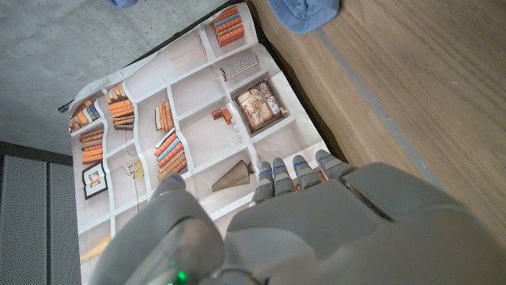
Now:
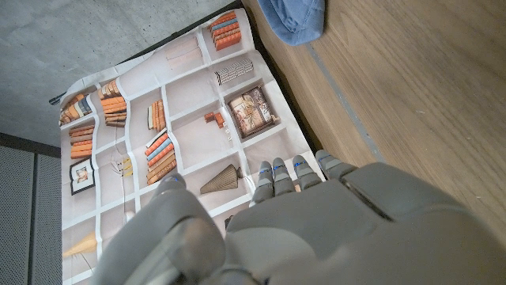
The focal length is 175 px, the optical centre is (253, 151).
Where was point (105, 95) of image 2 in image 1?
[112, 99]
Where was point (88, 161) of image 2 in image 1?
[99, 166]
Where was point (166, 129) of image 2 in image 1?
[174, 129]
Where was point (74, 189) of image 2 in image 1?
[88, 194]
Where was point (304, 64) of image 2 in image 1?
[314, 51]
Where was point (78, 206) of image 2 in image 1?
[93, 210]
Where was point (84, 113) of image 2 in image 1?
[92, 119]
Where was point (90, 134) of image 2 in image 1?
[100, 139]
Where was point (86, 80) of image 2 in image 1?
[93, 86]
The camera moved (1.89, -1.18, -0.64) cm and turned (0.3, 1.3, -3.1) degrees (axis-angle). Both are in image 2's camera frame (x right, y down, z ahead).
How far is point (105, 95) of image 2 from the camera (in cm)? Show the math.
Same point in image 1: (112, 99)
Lens distortion: small
With the camera's turn undone = (112, 99) rotated by (-0.3, -1.3, 3.1) degrees = (109, 91)
Disparity in x = 109 − 105 = 4 px, too small to triangulate
Estimated depth ≈ 68.1 cm
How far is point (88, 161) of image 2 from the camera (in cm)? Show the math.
Same point in image 1: (99, 166)
Lens distortion: small
With the camera's turn undone = (99, 166) rotated by (-0.3, -1.3, 3.1) degrees = (91, 159)
Disparity in x = 91 − 88 = 3 px, too small to triangulate
Estimated depth ≈ 62.2 cm
